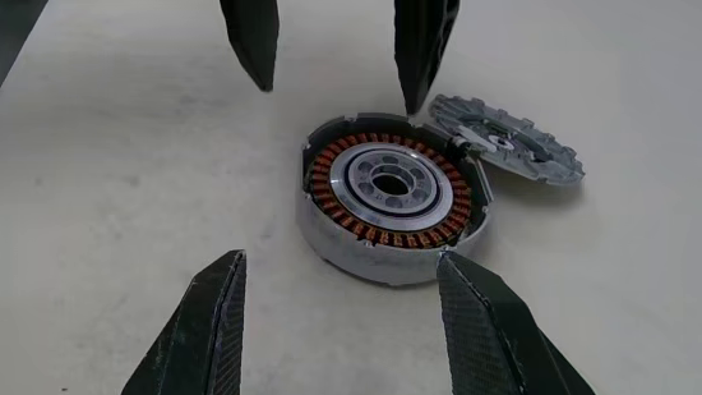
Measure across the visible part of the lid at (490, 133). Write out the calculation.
Physical size ≈ 8.3 cm
Endpoints: (430, 108), (585, 174)
Apparent size = sqrt((585 - 430)^2 + (174 - 108)^2) = 168 px
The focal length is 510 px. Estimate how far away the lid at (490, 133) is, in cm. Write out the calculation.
Depth = focal length * physical size / apparent size = 510 * 8.3 / 168 = 25.2 cm
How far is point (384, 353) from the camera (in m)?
0.189
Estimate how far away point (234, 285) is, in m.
0.086
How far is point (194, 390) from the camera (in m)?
0.064
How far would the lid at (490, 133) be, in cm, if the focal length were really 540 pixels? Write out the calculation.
Depth = focal length * physical size / apparent size = 540 * 8.3 / 168 = 26.7 cm
